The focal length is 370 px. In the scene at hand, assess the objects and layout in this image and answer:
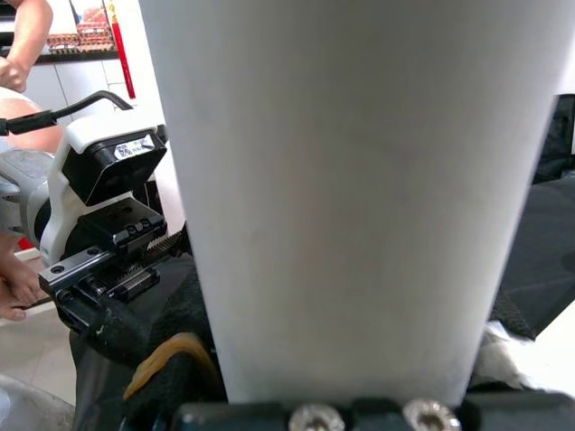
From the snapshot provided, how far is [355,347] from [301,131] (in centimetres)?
3.7

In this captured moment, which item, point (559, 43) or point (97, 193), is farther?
point (97, 193)

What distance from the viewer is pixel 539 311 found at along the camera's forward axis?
26.0 centimetres

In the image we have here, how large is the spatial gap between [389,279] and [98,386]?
18.9 cm

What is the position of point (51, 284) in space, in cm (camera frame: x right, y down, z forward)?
(-11.3, 3.3, 17.6)

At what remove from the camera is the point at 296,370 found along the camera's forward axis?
0.216 feet

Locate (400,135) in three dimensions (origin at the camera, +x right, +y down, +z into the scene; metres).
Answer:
(0.014, -0.010, 0.046)

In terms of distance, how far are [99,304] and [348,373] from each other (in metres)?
0.160

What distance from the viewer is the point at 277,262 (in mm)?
57

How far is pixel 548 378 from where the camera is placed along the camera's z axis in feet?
0.219

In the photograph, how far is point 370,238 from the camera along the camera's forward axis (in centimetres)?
5.2

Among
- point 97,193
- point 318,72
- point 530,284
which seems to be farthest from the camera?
point 530,284

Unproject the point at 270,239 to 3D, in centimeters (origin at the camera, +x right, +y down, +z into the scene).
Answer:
(-0.2, 0.4, 5.5)

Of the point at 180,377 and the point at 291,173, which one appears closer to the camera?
the point at 291,173

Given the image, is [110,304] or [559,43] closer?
[559,43]

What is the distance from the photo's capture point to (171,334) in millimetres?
73

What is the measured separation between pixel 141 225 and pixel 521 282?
0.916 ft

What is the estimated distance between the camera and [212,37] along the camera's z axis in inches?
1.82

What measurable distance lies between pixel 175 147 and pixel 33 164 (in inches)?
8.71

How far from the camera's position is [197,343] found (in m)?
0.073

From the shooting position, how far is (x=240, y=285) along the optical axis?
6.2 centimetres

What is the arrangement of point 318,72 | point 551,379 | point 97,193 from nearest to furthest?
point 318,72 < point 551,379 < point 97,193
